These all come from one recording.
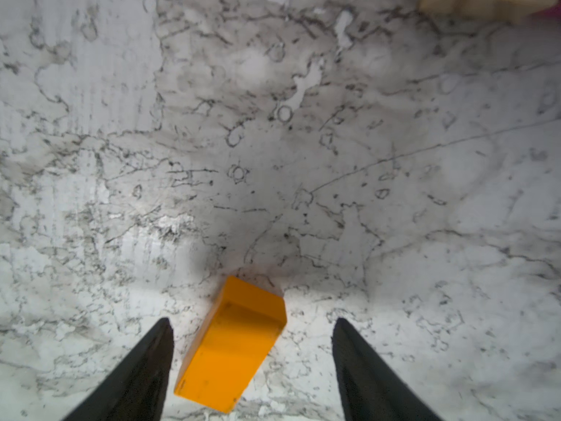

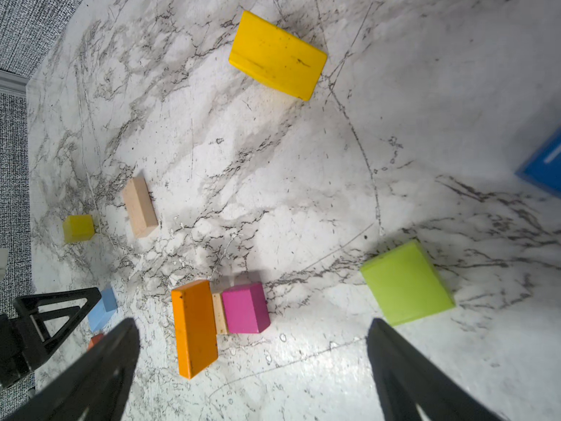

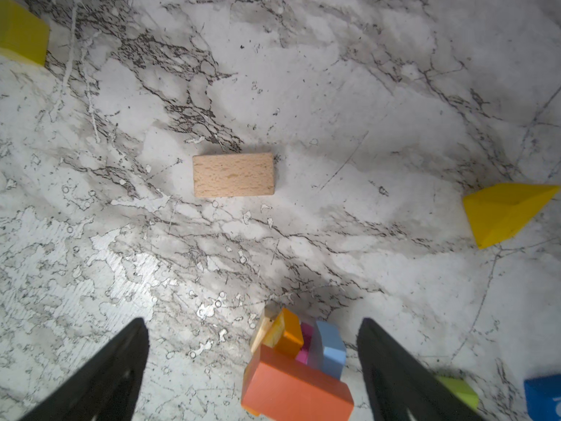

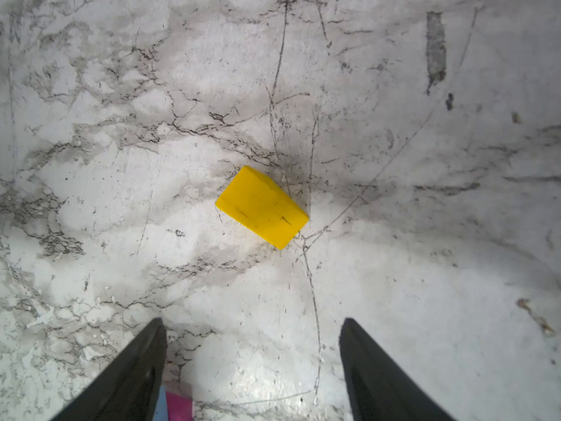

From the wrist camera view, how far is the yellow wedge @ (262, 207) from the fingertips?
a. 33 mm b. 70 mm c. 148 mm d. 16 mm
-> b. 70 mm
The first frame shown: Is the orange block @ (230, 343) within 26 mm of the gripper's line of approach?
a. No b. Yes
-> b. Yes
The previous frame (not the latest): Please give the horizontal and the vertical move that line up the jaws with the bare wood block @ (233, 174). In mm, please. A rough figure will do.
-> Left 13 mm and up 19 mm
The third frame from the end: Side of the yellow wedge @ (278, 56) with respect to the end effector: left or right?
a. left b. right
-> b. right
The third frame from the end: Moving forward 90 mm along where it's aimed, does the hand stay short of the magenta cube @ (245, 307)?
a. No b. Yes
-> a. No
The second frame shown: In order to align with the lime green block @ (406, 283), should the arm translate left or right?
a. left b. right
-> b. right
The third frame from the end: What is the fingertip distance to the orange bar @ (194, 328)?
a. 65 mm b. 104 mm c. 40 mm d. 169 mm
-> b. 104 mm
